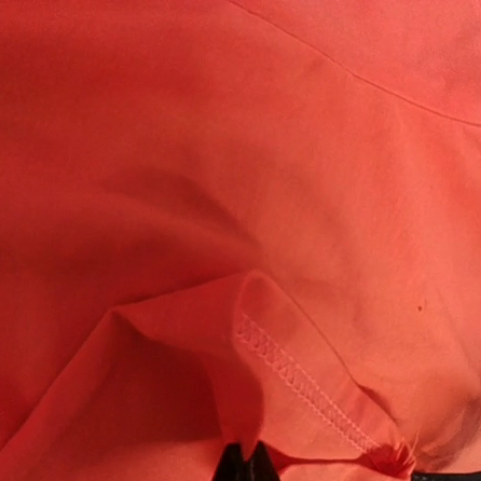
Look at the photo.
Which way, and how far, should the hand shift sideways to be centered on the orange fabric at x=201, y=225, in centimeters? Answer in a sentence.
To line the gripper up with the orange fabric at x=201, y=225, it needs to move 1.1 cm to the left.
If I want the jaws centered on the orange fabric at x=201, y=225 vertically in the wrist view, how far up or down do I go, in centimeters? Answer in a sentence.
In the end effector frame, the vertical misalignment between the approach axis and the orange fabric at x=201, y=225 is 5.8 cm up.
